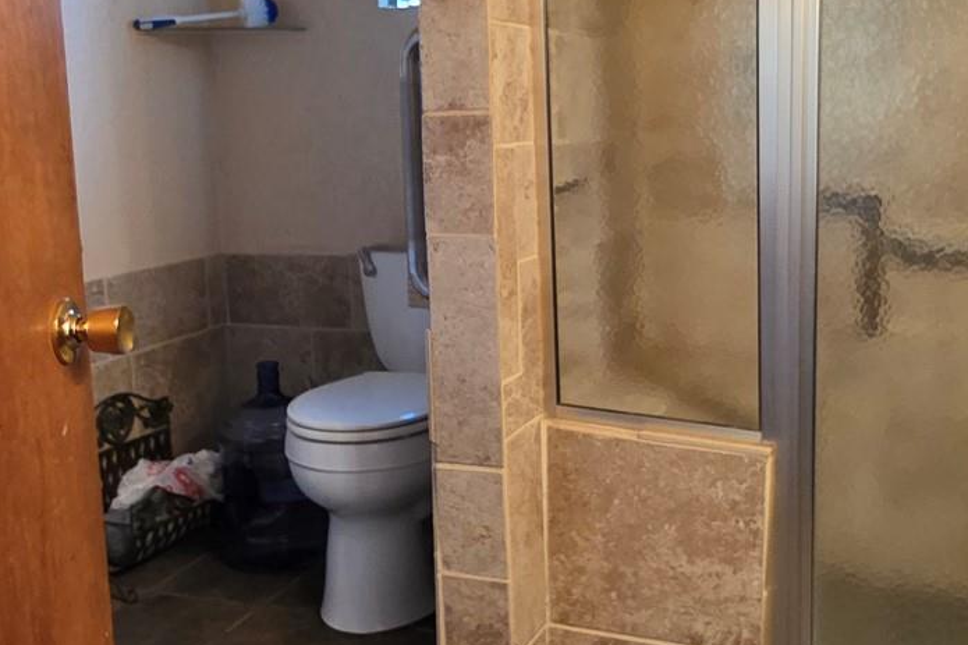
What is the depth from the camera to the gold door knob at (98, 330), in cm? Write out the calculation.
Edge pixels: (51, 333), (134, 333)
Actual size parallel to the image plane: about 8.4 cm
Apparent size = 134 - 51 = 83 px
Focal length: about 1070 px
Depth = focal length * actual size / apparent size = 1070 * 8.4 / 83 = 108.3 cm
